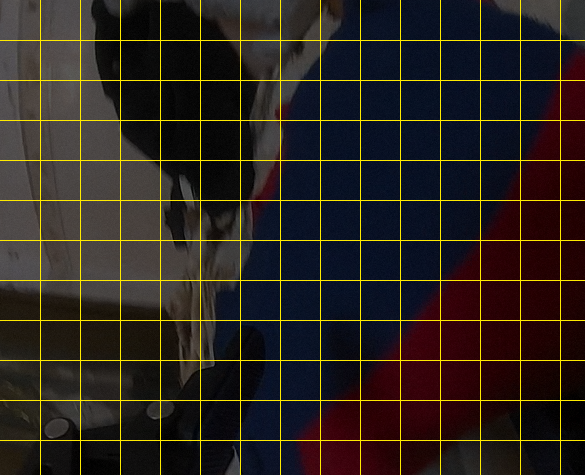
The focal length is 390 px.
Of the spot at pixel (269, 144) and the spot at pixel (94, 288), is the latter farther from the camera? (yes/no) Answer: Yes
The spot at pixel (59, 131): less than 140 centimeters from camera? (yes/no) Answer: Yes
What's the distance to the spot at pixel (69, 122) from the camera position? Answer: ~86.8 centimeters
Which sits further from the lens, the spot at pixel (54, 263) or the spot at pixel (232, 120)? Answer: The spot at pixel (54, 263)
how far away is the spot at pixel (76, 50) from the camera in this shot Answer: ~72.9 centimeters
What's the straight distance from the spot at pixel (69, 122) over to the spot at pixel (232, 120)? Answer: ~64.2 centimeters
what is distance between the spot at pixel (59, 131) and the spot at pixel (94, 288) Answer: ~64.1 centimeters
